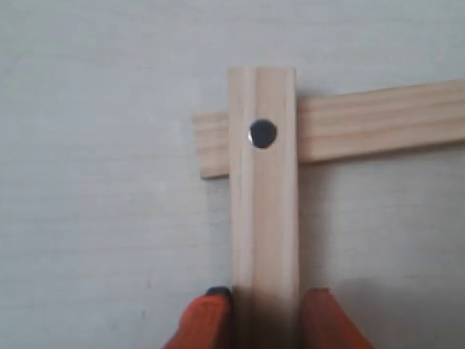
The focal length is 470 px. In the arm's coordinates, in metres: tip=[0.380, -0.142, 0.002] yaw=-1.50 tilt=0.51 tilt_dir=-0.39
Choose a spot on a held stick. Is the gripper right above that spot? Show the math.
Held stick: pixel (264, 266)
Going straight down, the gripper lands at: (264, 318)
Offset right in the image ≈ -0.005 m
Offset up in the image ≈ 0.014 m
Image right, in the arm's axes = (cos(yaw), sin(yaw)) = (cos(-1.50), sin(-1.50)) = (0.071, -0.997)
Image up, in the arm's axes = (-sin(yaw), cos(yaw)) = (0.997, 0.071)
Move = offset right · image right + offset up · image up = -0.005 · (0.071, -0.997) + 0.014 · (0.997, 0.071) = (0.014, 0.006) m
Goal = tip + move = (0.380, -0.142) + (0.014, 0.006) = (0.394, -0.136) m
Length of the move = √(0.014² + 0.006²) = 0.015 m
Lined up (within 0.02 m)? 0.015 < 0.02, so yes
